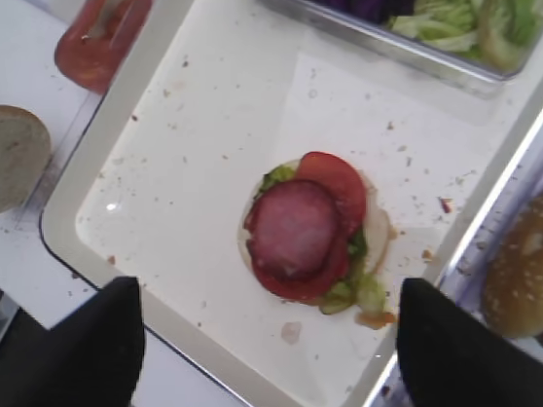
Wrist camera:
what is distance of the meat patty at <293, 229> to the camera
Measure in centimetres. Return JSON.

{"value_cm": 26.8}

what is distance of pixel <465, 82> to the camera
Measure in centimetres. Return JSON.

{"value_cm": 27.7}

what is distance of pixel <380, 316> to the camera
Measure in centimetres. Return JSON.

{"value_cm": 28.2}

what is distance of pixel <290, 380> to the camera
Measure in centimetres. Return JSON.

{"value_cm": 30.0}

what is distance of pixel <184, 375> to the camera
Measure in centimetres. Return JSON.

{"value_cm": 32.3}

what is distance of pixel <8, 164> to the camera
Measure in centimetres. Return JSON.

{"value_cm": 33.3}

